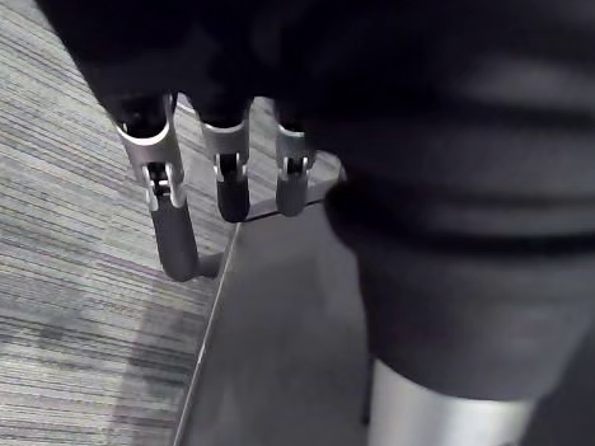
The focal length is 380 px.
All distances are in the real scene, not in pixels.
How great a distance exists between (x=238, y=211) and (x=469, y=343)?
0.395 feet

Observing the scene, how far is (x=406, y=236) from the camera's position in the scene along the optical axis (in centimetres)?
6.8

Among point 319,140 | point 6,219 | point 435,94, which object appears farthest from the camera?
point 6,219

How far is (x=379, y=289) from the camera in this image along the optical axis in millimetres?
77

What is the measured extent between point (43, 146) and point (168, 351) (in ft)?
1.128

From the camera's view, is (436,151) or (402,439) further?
(402,439)

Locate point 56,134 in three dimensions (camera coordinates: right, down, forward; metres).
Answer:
(-0.331, -0.121, 0.533)

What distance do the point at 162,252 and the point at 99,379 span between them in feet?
1.630

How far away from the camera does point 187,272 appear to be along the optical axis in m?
0.158

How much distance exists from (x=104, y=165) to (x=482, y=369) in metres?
0.596

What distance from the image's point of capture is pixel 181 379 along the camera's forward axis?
599 mm

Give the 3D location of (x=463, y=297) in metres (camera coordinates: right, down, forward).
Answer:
(0.028, 0.013, 0.066)

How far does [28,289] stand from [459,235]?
583 millimetres

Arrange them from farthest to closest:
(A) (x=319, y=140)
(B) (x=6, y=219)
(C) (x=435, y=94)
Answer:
1. (B) (x=6, y=219)
2. (A) (x=319, y=140)
3. (C) (x=435, y=94)

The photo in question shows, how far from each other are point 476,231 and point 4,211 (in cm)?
58.9

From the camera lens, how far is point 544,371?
0.067 meters

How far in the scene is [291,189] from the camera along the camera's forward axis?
6.00 inches

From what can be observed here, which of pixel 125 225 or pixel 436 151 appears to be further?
pixel 125 225

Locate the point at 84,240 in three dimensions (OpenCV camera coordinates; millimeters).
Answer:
(-303, 26, 538)

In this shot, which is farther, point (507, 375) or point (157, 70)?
point (157, 70)

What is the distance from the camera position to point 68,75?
54.9 cm

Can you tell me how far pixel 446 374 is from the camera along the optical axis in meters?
0.072

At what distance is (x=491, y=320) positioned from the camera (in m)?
0.066
